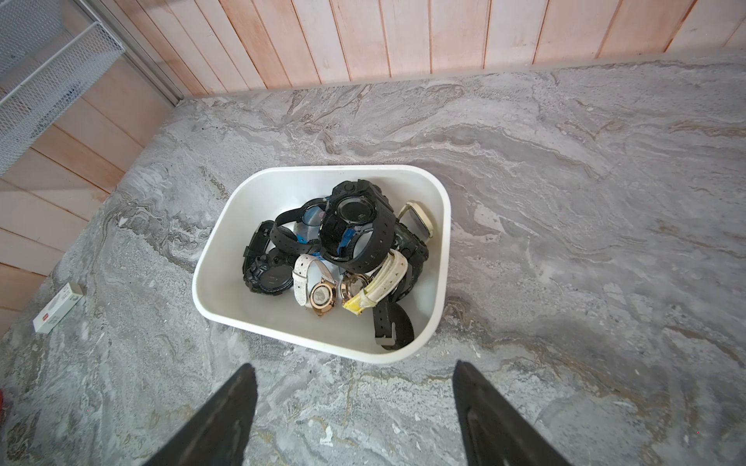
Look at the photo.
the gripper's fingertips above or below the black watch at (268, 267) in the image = below
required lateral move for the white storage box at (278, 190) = left
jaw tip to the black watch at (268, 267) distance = 8 in
